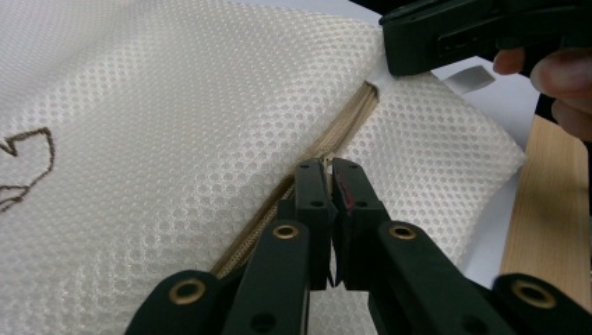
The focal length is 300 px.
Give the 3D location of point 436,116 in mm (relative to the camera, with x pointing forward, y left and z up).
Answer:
(143, -66, 24)

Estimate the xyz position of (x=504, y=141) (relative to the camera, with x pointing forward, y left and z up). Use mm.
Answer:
(145, -101, 13)

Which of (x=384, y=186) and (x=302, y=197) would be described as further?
(x=384, y=186)

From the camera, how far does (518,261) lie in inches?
6.59

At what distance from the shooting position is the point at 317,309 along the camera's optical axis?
9.2 centimetres

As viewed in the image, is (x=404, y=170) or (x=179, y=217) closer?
(x=179, y=217)

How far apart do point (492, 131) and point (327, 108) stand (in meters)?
0.090

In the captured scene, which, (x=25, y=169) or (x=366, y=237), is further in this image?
(x=25, y=169)

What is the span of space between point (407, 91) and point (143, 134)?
0.404 ft

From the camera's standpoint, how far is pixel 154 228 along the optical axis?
8.6 cm

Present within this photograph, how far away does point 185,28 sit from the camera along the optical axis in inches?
7.08

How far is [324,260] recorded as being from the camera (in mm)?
77

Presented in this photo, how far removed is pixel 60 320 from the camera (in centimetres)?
7.6

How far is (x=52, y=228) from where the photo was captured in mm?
100

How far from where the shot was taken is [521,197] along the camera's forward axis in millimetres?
201

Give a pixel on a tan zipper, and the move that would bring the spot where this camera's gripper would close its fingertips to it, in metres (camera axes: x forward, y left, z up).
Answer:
(328,150), offset (0.002, -0.003, 0.014)

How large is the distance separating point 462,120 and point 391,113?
0.118ft

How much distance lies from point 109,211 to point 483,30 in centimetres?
15.6
